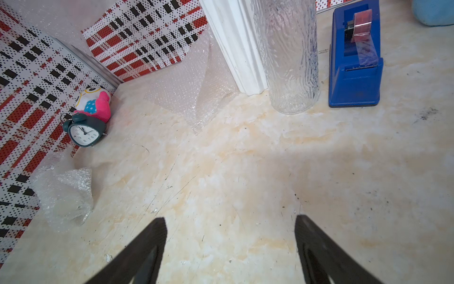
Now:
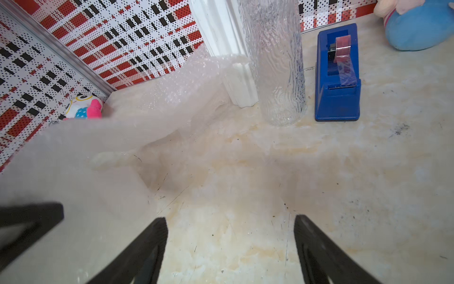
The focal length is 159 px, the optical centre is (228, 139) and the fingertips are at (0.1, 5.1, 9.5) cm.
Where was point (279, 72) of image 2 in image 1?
[290, 53]
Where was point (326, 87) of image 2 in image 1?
[343, 68]
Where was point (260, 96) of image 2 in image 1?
[269, 81]
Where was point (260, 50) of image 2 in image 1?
[270, 27]
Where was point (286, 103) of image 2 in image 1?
[298, 88]
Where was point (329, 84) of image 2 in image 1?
[347, 65]
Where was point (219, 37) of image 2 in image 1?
[225, 19]
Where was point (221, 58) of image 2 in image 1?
[227, 42]
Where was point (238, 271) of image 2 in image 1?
[247, 261]
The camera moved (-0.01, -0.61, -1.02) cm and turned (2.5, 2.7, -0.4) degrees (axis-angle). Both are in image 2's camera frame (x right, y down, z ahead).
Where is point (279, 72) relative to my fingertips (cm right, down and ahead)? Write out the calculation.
In image 1: (290, 53)
Lens distortion: small
With the camera's turn undone = (290, 53) rotated by (-2.5, -2.7, 0.4) degrees = (281, 64)
Parallax in y = 64 - 72 = -8 px, too small to triangulate
Depth by eye ≈ 21.8 cm
Right of the camera ≈ 7.0 cm
Down from the camera ≈ -8.6 cm
Offset = (right, down, depth) - fingertips = (7.0, -8.6, 21.8) - (0.1, 5.1, 9.5) = (6.9, -13.7, 12.3) cm
Would the fingertips close on that exact spot? no
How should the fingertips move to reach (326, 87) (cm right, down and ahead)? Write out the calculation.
In image 1: (343, 68)
Lens distortion: small
With the camera's turn undone = (343, 68) rotated by (-2.5, -2.7, 0.4) degrees = (331, 79)
Parallax in y = 79 - 87 = -8 px, too small to triangulate
Depth by eye ≈ 23.2 cm
Right of the camera ≈ 14.4 cm
Down from the camera ≈ -7.1 cm
Offset = (right, down, depth) - fingertips = (14.4, -7.1, 23.2) - (0.1, 5.1, 9.5) = (14.3, -12.2, 13.7) cm
Would the fingertips close on that exact spot? no
